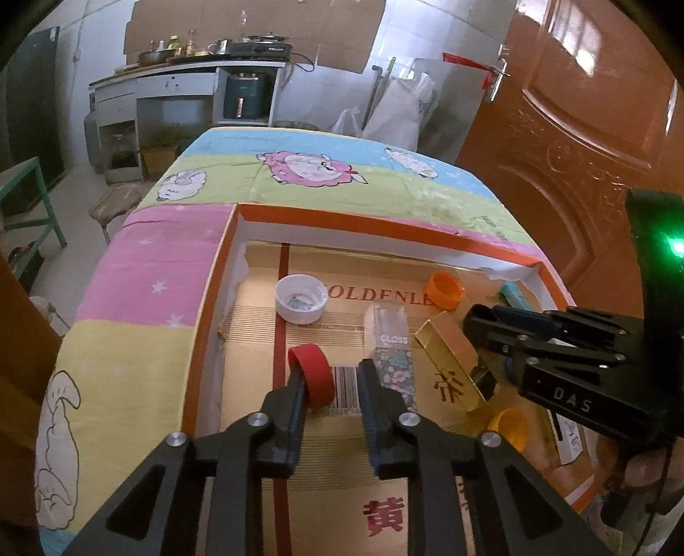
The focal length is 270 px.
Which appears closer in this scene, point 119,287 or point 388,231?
point 119,287

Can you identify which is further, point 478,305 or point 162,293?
point 478,305

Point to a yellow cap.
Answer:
(511,428)

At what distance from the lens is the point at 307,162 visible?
319 mm

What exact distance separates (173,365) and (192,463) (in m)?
0.073

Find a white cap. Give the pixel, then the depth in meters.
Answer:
(301,298), 0.152 meters

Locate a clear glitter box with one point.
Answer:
(394, 360)

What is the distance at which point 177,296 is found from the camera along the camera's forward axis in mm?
144

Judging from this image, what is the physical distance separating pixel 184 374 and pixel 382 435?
10.2 cm

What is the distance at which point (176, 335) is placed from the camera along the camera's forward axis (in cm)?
12.7

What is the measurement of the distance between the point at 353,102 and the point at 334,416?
193.9cm

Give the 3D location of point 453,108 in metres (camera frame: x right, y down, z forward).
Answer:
(0.607, -0.936, 1.181)

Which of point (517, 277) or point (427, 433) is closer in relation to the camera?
point (427, 433)

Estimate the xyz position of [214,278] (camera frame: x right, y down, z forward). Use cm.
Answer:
(-6.5, -0.1, 12.8)

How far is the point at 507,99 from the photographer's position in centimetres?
60.9

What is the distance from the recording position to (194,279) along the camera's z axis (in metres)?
0.156

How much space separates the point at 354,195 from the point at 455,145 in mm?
1254

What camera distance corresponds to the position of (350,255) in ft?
0.667

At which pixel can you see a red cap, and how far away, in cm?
(312, 378), 10.1 cm

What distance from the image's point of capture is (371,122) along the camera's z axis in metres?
1.321

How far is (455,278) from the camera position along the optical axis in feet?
0.655

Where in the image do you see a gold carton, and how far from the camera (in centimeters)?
(455, 360), 13.6 centimeters
